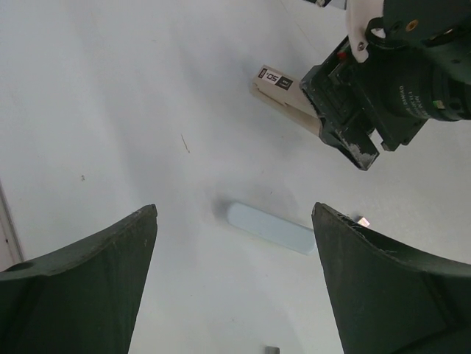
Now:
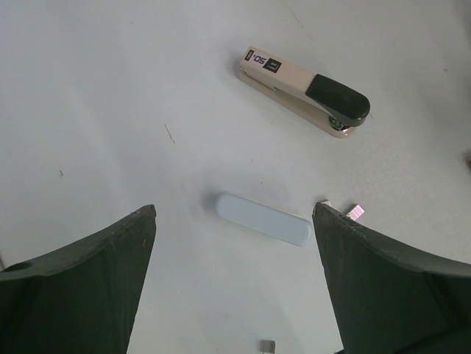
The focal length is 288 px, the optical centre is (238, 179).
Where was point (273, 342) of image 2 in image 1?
[278, 349]
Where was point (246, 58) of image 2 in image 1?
[260, 76]
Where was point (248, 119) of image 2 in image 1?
[260, 132]
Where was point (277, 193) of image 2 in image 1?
[286, 203]
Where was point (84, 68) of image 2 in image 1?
[108, 82]
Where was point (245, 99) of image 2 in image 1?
[257, 113]
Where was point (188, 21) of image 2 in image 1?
[207, 40]
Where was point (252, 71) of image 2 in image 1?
[265, 88]
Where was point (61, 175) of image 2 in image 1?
[83, 179]
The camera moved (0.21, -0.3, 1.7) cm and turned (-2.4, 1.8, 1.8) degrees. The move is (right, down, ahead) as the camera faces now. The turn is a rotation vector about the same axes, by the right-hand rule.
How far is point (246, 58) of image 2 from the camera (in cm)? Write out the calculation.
Same point in image 1: (260, 76)
Lens distortion: small
With the camera's turn undone = (260, 76) rotated by (2.4, -1.8, -1.8) degrees = (248, 62)
Shift in y = 62 - 58 = 4 px, too small to triangulate
Depth ≈ 31.5 cm
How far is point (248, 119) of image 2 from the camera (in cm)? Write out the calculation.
Same point in image 1: (260, 132)
Lens distortion: small
With the camera's turn undone = (260, 132) rotated by (2.4, -1.8, -1.8) degrees = (249, 119)
Shift in x = 249 - 248 = 1 px, too small to triangulate
Depth ≈ 33.9 cm
